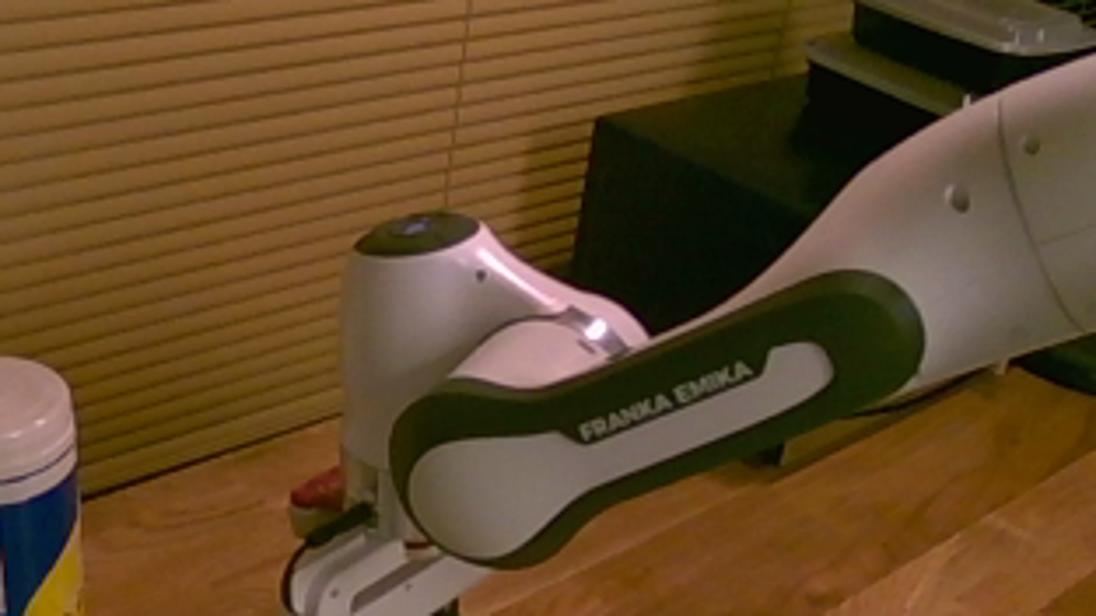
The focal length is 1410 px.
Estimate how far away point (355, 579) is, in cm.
79.9
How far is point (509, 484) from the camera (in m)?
0.647
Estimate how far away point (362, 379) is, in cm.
76.4
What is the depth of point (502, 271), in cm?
73.1
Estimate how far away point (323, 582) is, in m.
0.787
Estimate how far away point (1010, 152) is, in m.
0.558
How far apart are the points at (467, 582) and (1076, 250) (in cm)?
42.8
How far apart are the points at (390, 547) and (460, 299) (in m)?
0.160
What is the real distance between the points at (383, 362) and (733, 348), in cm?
21.6
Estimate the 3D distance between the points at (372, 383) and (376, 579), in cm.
12.5
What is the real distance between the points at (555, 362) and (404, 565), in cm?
19.5
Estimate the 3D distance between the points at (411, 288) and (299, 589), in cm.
18.4
